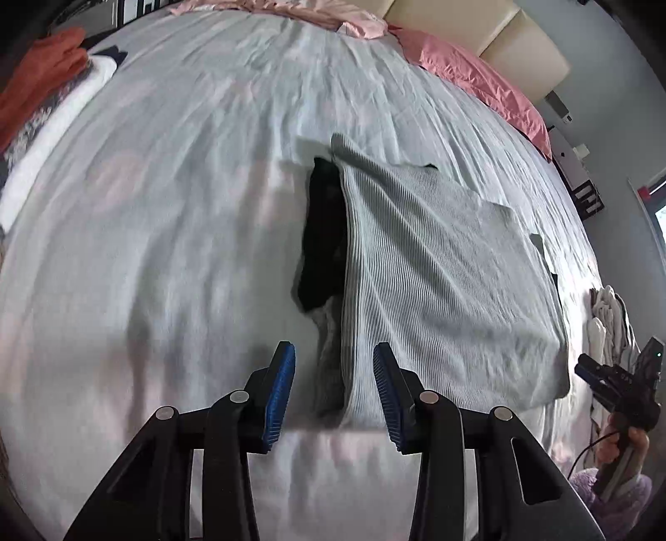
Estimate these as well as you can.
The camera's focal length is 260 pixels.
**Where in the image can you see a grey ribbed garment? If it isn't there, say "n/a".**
437,271

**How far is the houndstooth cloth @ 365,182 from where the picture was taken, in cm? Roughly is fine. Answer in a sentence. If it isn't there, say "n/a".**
n/a

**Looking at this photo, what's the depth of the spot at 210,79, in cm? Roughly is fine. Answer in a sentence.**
It's about 22 centimeters away.

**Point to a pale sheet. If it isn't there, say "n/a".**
166,207

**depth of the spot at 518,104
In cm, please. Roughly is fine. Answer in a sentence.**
It's about 58 centimeters away.

